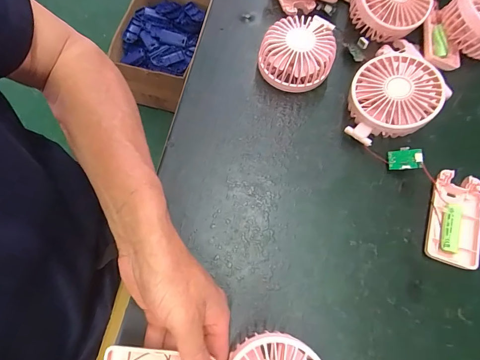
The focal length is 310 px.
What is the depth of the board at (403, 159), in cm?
33.2
